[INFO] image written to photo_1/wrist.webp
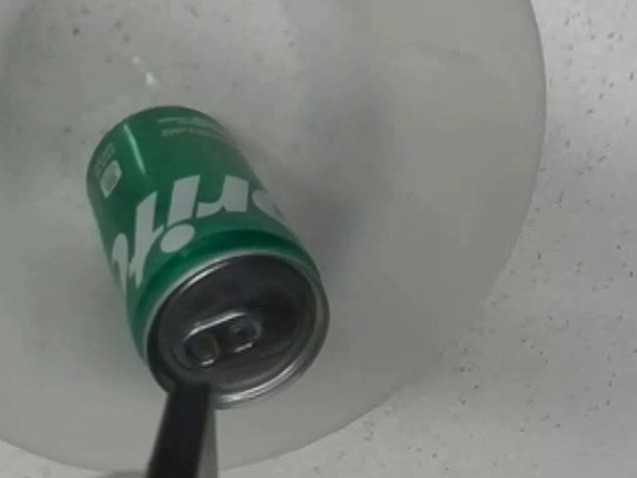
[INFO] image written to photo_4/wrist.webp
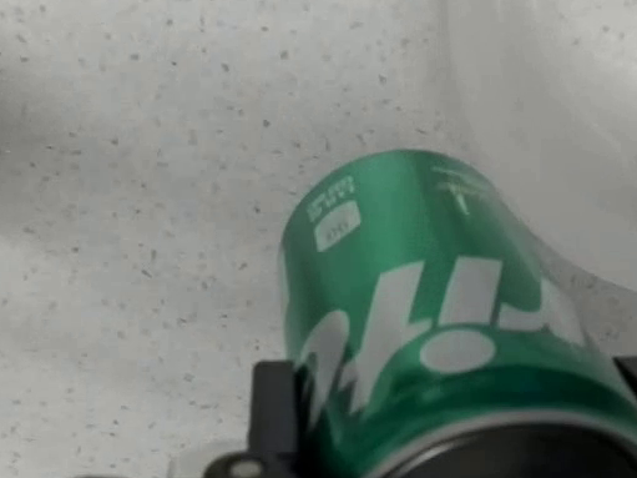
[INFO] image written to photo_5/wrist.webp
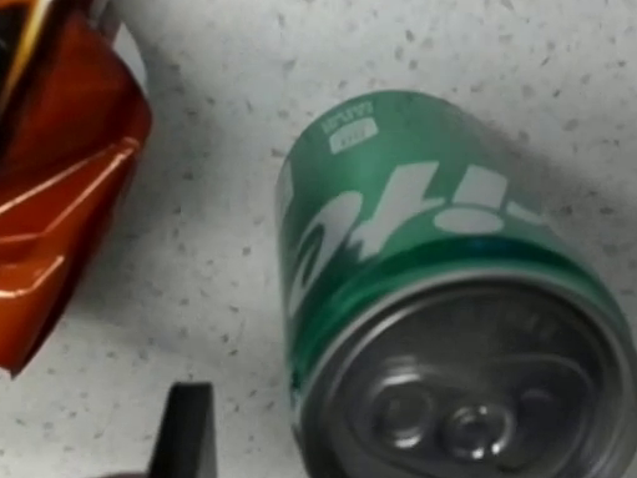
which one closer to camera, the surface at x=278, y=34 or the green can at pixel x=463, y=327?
green can at pixel x=463, y=327

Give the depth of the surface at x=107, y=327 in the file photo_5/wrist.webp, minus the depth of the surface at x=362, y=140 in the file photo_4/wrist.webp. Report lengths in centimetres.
-9.5

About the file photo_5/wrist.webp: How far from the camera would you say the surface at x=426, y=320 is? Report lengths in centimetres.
12.7

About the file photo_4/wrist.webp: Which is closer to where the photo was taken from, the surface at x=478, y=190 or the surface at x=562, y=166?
surface at x=478, y=190

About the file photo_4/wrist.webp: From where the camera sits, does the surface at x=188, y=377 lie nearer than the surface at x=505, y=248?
Nope

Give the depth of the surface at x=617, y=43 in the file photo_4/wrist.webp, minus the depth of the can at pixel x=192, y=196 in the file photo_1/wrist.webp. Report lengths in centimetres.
6.0

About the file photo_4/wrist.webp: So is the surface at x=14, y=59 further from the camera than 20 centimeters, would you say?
Yep

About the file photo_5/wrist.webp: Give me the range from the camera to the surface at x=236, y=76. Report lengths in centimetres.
22.0

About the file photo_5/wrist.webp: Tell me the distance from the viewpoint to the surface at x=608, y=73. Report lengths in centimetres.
22.4

